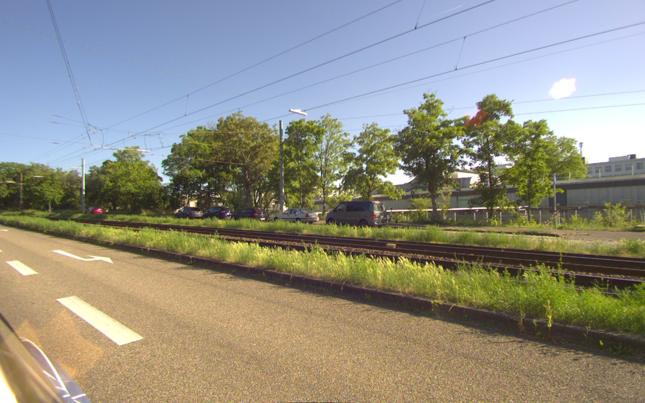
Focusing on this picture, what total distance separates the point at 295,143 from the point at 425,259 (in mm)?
29840

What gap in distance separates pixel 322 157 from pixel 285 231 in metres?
23.7

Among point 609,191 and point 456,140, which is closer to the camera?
point 456,140

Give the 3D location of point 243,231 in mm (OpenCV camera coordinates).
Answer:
(-4424, 1783, 19948)

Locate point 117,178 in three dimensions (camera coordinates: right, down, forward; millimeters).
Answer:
(-37320, -4006, 62500)

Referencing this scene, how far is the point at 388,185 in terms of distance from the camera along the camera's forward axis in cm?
3453

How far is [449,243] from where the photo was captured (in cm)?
1233

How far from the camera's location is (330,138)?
40.4 m

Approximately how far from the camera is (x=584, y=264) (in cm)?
769

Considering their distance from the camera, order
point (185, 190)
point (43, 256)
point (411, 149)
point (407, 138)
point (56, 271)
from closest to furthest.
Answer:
1. point (56, 271)
2. point (43, 256)
3. point (411, 149)
4. point (407, 138)
5. point (185, 190)

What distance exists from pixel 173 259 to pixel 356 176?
2631cm

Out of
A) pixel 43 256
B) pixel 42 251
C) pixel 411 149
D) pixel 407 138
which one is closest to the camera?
pixel 43 256

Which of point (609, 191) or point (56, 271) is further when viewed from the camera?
point (609, 191)

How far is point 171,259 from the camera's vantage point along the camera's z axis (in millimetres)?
9237

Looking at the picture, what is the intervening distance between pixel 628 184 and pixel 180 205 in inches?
2339

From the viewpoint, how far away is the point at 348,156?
34.6 m

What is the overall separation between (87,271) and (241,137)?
32.5 meters

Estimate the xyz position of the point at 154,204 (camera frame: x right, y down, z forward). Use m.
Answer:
(-30.57, 0.78, 62.89)

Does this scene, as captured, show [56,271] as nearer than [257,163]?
Yes

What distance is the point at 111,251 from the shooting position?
455 inches

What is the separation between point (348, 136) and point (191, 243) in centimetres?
3152

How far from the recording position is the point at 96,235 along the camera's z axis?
14.3 meters

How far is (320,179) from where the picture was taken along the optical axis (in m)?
42.7
